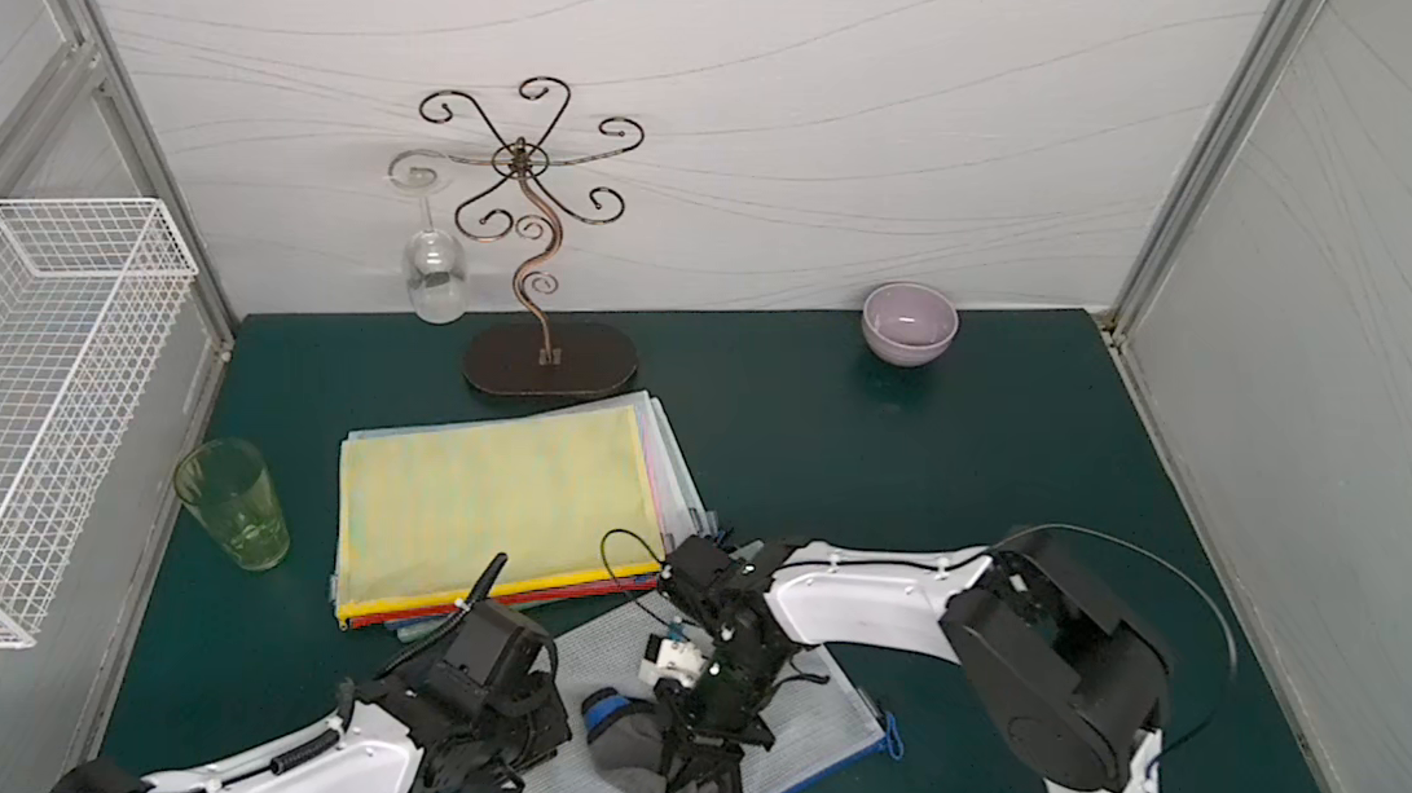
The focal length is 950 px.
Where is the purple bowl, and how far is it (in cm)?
(906, 324), 120.2 cm
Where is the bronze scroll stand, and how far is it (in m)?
(511, 364), 1.180 m
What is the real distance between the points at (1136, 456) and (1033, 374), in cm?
15.6
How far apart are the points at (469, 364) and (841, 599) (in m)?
0.671
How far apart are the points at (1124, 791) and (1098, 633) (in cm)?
9.0
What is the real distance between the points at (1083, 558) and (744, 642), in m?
0.269
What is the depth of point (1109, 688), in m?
0.530
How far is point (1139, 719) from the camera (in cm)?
54.6
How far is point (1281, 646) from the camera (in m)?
0.994
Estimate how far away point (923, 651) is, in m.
0.601
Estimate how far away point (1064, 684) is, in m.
0.529
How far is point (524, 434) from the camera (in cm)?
111.4
